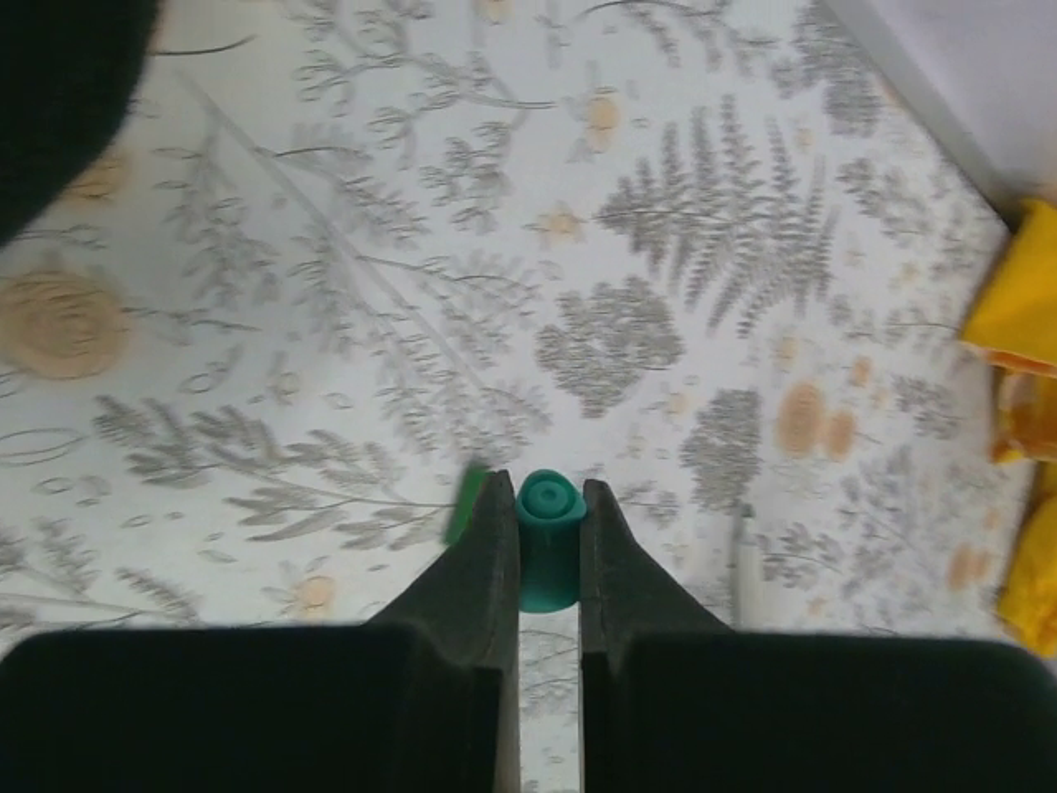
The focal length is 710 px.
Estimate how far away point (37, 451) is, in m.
0.173
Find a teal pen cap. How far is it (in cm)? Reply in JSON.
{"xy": [547, 546], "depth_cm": 12.0}
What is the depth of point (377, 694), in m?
0.040
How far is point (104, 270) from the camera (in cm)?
17.5
